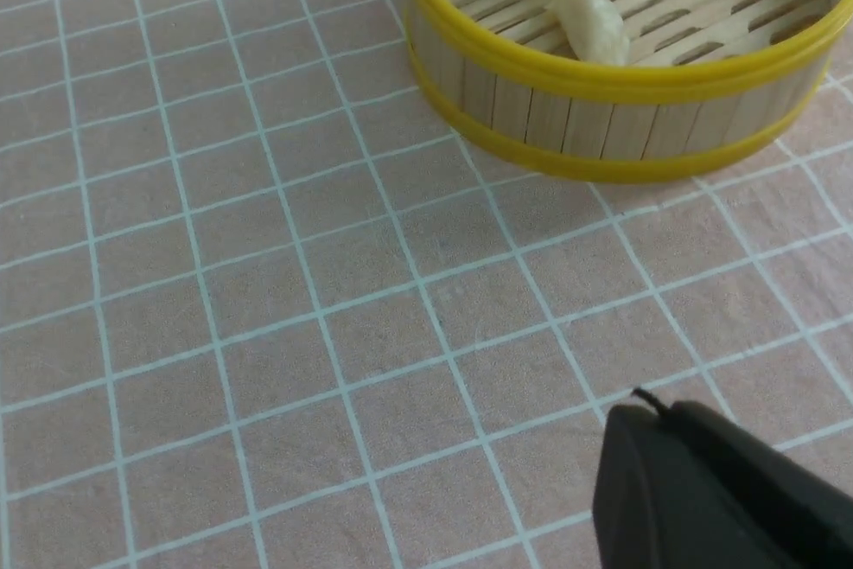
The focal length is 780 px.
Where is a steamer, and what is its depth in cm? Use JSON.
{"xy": [626, 111], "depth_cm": 34.2}
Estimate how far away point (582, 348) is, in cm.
33.4
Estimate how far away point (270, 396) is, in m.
0.334
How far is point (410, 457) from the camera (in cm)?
31.5
